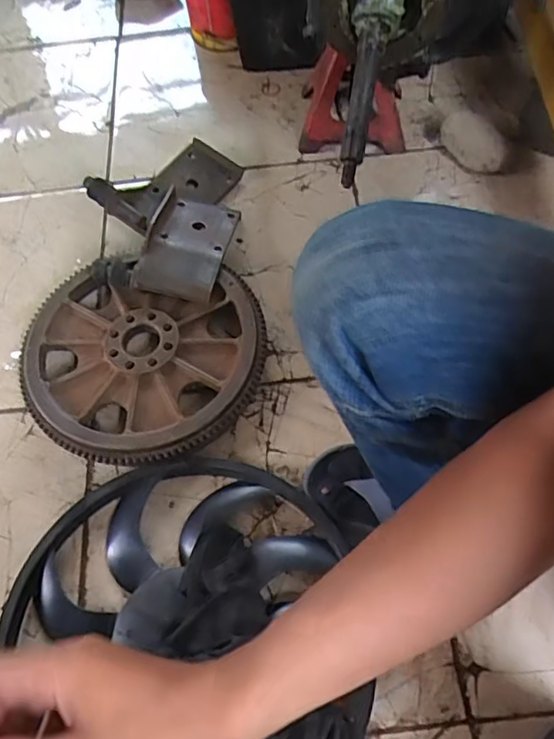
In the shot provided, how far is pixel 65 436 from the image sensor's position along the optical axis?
2.300ft

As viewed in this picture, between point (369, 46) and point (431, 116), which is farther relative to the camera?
point (431, 116)

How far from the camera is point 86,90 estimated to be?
1037 mm

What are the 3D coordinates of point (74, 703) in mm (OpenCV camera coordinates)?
(-95, 156, 271)

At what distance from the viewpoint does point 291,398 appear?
2.501 ft

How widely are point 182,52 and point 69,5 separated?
0.925 ft

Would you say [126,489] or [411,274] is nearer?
[411,274]

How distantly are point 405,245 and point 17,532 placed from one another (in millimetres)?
607

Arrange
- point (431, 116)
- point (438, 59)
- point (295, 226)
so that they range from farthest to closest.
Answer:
1. point (431, 116)
2. point (295, 226)
3. point (438, 59)

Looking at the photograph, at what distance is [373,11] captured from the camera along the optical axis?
23.99 inches

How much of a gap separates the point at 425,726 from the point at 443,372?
0.45 metres

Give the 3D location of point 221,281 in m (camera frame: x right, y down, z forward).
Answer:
(-0.076, -0.121, 0.792)

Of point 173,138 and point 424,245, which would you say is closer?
point 424,245

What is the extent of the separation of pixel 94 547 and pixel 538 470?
546 mm

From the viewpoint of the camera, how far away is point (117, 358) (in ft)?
2.44

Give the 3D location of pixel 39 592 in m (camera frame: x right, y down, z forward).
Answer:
(-0.263, 0.247, 0.642)

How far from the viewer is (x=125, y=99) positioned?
1.03m

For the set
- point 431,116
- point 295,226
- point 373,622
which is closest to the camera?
point 373,622

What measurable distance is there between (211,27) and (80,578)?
907 millimetres

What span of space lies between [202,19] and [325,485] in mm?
843

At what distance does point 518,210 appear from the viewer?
2.862ft

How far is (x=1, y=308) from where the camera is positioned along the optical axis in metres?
0.84

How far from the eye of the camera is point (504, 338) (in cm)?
31.2
